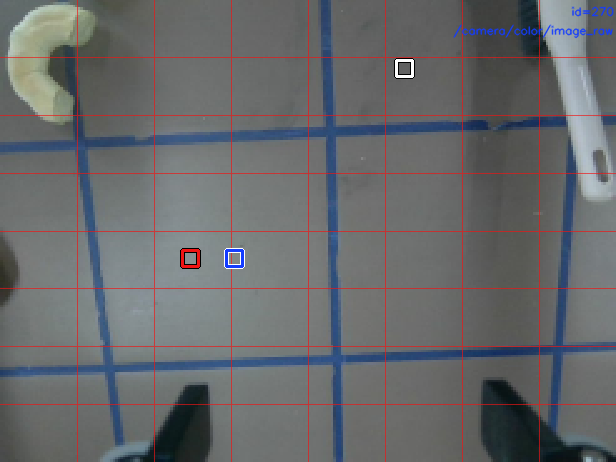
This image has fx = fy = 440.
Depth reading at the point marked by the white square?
Looks like 17 inches.
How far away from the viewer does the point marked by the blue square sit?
Depth: 18 inches.
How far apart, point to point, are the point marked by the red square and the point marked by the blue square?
Best guess: 2 inches.
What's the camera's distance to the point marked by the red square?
Roughly 18 inches.
